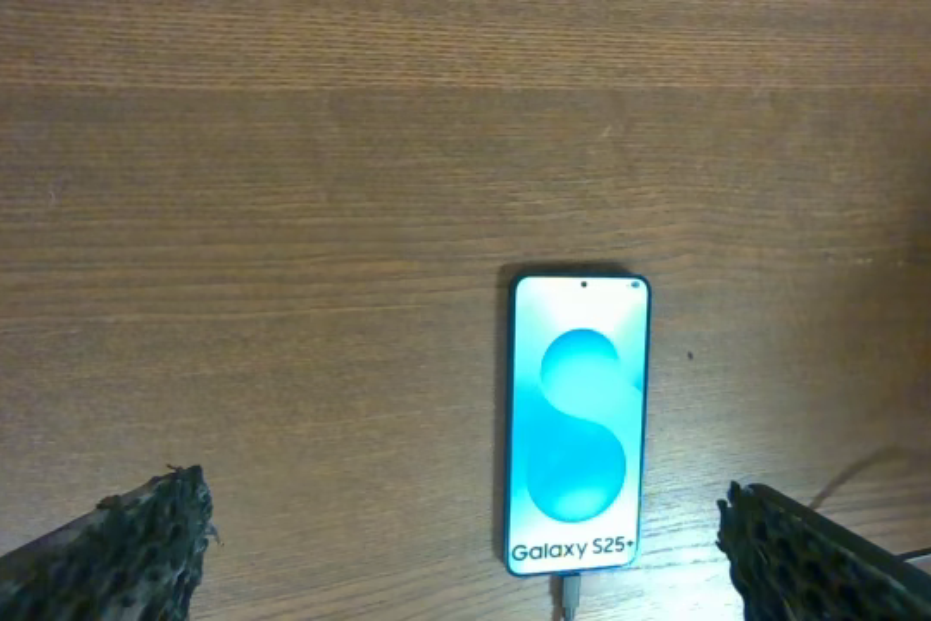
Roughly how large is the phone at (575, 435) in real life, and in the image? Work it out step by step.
Real size ≈ 15.6 cm
Endpoints: (571, 570), (581, 275)
Size in pixels = √((581 - 571)² + (570 - 275)²) = 295 px
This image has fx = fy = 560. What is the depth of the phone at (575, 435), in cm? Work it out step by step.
Depth = focal length × real size / size in pixels = 560 × 15.6 / 295 = 29.6 cm
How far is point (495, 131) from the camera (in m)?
0.28
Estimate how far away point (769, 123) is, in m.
0.32
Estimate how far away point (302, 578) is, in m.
0.28
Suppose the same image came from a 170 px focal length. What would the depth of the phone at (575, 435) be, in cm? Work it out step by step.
Depth = focal length × real size / size in pixels = 170 × 15.6 / 295 = 9.0 cm
